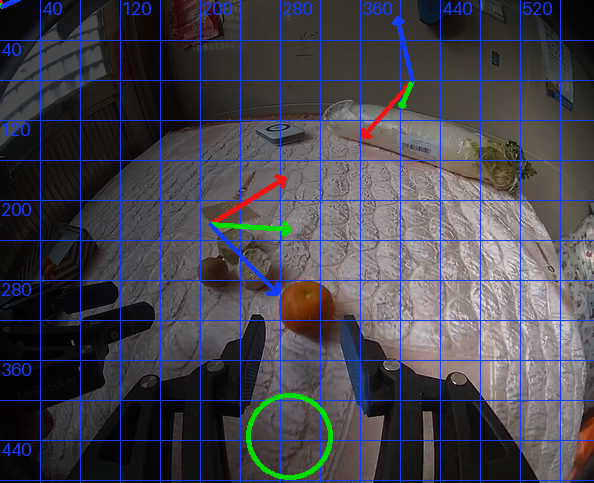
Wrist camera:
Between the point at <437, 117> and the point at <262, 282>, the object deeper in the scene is the point at <437, 117>.
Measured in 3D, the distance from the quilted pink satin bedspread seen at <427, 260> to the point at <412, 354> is 0.082 m.
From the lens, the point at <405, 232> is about 0.190 m away.
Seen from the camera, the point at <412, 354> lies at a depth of 0.125 m.
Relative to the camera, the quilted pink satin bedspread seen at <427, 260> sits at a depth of 0.169 m.
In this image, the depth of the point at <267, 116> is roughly 0.461 m.
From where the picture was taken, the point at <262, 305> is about 0.158 m away.
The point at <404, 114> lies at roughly 0.242 m from the camera.
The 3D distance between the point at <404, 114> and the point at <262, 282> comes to 0.289 m.
